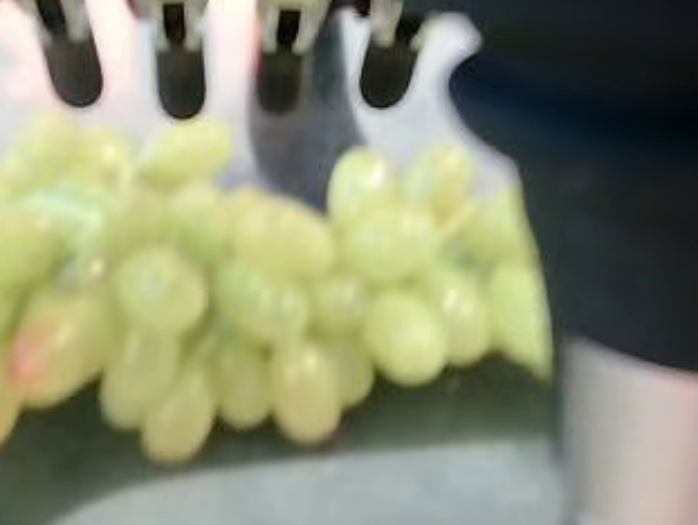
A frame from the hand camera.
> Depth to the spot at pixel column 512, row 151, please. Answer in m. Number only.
0.059
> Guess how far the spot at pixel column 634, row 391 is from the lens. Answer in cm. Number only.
6.7
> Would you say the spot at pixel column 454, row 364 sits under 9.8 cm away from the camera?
Nope
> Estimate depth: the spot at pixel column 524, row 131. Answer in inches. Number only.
2.3
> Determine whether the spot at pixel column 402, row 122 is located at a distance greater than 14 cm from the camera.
Yep
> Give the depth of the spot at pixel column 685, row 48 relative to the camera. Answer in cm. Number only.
4.7
